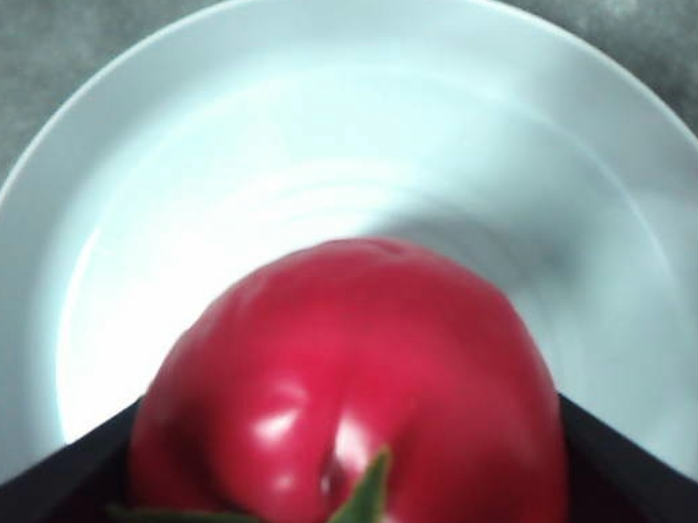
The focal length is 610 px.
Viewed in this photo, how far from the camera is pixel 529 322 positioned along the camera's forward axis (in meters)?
0.146

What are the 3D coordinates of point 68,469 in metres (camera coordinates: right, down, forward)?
(-0.040, 0.030, 0.088)

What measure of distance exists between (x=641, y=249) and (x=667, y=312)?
1.5 cm

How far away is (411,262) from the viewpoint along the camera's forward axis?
0.090 meters

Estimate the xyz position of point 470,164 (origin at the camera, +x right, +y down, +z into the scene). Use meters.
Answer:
(0.029, -0.023, 0.147)

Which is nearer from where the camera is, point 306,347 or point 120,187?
point 306,347

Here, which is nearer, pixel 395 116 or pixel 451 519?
pixel 451 519

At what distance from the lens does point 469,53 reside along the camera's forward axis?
14.0 centimetres

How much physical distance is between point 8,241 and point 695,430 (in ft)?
0.546

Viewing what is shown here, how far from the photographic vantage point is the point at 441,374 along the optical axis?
7.7 cm

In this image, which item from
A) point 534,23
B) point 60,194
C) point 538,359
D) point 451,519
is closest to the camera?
point 451,519

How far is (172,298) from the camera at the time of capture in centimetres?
15.7

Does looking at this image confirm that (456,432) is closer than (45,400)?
Yes

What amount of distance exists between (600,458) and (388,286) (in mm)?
40

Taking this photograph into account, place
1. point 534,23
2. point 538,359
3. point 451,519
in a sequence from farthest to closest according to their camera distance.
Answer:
1. point 534,23
2. point 538,359
3. point 451,519

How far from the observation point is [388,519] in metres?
0.070

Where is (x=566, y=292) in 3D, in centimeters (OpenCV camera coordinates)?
(5.1, 0.7, 14.5)

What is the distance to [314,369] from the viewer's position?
7.5 centimetres

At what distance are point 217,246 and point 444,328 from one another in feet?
0.288

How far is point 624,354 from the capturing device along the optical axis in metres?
0.143

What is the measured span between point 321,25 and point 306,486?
10.8 centimetres

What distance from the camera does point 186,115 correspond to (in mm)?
152

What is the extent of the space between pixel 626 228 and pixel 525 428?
0.077 metres
